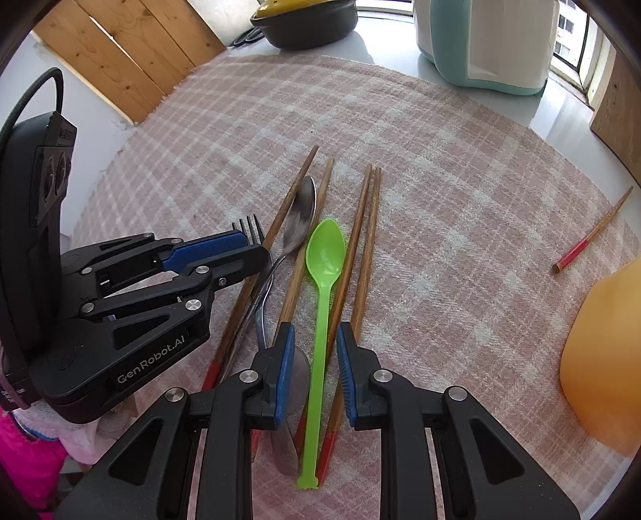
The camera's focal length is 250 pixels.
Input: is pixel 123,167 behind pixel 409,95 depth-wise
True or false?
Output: true
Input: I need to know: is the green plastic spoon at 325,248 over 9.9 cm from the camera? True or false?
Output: true
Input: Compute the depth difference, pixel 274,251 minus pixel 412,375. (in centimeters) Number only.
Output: 4.8
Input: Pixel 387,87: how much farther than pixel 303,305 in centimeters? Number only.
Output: 3.3
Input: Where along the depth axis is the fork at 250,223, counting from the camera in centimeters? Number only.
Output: 17.8
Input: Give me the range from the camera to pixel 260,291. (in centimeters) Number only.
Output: 16.2
